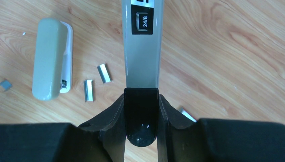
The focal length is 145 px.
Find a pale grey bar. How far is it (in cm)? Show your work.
Position in the image: (48, 57)
Edge pixels: (50, 100), (55, 19)
Size in pixels = √((55 − 50)² + (100 − 19)²) = 81 px
True size ≈ 10.1 cm
Depth = focal length × true size / size in pixels = 145 × 10.1 / 81 = 18.1 cm
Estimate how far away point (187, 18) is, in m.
0.206
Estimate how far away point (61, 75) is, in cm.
21.9
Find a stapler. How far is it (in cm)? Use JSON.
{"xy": [142, 57], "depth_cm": 10.2}
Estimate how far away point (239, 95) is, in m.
0.235
